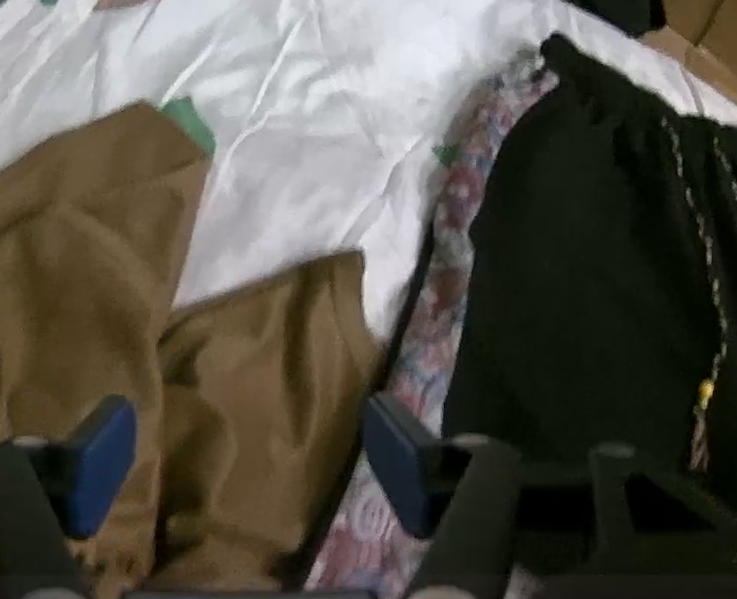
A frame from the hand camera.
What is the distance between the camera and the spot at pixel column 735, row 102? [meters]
roughly 0.682 meters
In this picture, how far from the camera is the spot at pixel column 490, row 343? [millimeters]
roughly 422 millimeters
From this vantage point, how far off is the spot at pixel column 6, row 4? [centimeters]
roughly 43.7 centimeters
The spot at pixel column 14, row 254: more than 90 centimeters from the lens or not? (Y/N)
N
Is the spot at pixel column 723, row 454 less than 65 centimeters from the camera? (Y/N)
Y
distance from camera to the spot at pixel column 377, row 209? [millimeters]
roughly 452 millimeters
